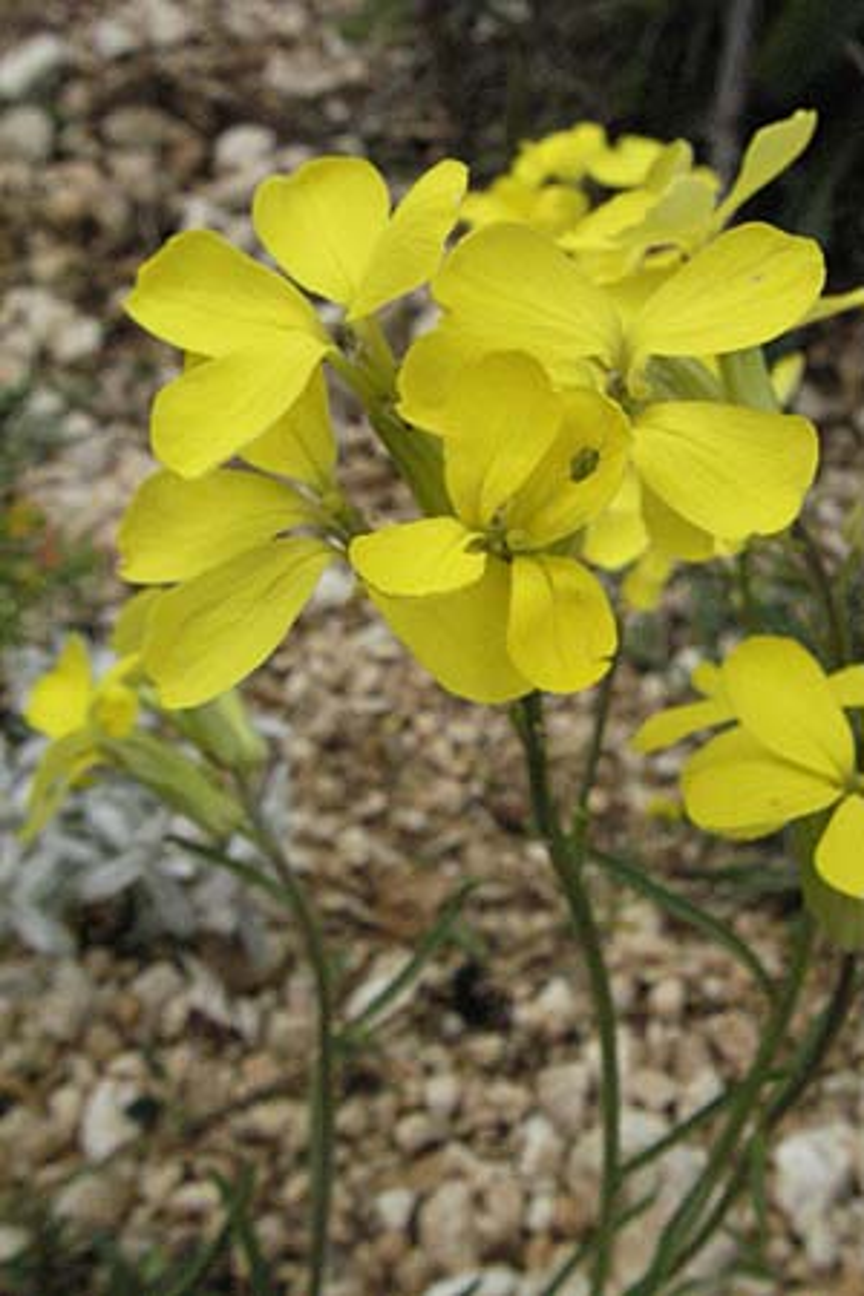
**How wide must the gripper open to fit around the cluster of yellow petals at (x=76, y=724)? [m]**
0.007m

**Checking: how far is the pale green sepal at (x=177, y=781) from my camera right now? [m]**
0.163m

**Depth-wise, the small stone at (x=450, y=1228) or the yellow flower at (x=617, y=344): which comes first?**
the yellow flower

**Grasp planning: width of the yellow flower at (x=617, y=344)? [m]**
0.020m

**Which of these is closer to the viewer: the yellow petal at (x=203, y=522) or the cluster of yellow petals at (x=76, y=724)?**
the yellow petal

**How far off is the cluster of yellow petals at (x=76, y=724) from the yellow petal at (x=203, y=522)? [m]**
0.042m

